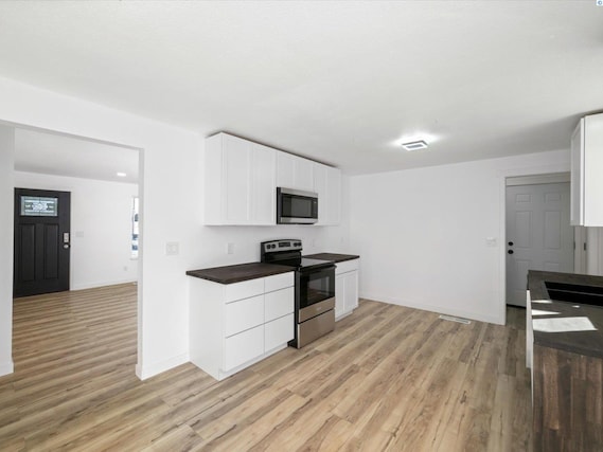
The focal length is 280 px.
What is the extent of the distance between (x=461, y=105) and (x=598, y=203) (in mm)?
1272

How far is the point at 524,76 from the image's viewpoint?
6.02 feet

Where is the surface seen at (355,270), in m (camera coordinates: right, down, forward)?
(0.82, 0.69, 4.41)

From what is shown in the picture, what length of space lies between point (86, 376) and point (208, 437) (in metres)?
1.47

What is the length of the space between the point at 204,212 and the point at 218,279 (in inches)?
32.8

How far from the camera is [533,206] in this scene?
15.3 feet

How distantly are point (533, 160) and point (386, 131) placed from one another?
233cm

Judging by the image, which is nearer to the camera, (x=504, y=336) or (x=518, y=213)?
(x=504, y=336)

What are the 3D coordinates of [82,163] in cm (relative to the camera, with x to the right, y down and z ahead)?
(-352, -100, 434)

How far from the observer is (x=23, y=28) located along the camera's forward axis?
4.20 feet

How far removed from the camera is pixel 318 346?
3190 millimetres

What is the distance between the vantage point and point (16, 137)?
3.10 meters

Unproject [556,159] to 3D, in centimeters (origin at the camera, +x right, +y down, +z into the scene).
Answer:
(314, -82, 366)

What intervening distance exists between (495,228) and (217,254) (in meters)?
3.75

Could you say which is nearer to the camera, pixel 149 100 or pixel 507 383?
pixel 149 100

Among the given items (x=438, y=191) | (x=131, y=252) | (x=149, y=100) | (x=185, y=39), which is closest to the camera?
(x=185, y=39)

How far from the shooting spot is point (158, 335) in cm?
257

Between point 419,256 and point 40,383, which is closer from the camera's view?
point 40,383

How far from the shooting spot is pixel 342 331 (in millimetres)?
3640

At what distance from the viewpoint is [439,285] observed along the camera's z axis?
14.8 ft

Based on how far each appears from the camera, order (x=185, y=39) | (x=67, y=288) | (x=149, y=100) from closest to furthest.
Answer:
(x=185, y=39) → (x=149, y=100) → (x=67, y=288)

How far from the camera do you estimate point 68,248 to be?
17.9ft

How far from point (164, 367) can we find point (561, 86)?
12.5 ft
